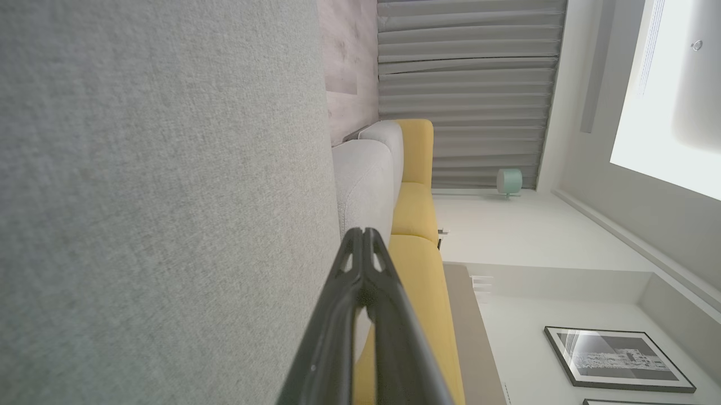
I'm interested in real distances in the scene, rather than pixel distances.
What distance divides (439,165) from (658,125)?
6.748 ft

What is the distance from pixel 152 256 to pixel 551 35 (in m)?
4.037

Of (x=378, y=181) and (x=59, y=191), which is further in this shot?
(x=378, y=181)

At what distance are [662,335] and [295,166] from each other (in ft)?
8.232

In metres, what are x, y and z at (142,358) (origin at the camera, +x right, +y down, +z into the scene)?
(-0.088, 0.059, 0.108)

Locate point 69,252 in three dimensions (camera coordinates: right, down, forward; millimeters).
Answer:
(-93, 12, 84)

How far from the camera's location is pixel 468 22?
2.975 meters

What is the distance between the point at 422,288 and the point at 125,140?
1.280 metres

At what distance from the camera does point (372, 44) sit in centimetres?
280.9

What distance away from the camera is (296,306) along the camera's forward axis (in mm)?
242

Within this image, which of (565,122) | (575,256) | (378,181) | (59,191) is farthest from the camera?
(565,122)

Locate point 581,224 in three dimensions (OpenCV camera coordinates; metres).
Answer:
(2.087, 0.093, 2.541)

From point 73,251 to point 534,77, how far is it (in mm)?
3966

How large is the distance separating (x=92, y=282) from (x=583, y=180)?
12.573ft

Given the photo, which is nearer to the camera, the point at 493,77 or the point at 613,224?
the point at 613,224

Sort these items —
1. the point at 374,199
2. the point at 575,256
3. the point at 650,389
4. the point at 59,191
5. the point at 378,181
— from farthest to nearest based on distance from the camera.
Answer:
the point at 575,256
the point at 650,389
the point at 378,181
the point at 374,199
the point at 59,191

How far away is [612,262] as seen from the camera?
1920 millimetres

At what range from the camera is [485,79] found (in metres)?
3.161

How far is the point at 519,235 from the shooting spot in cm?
236.6

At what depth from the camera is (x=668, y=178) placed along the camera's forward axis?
6.267ft

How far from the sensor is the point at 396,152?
1.956m

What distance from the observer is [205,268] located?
139 millimetres

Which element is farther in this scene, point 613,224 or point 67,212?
point 613,224
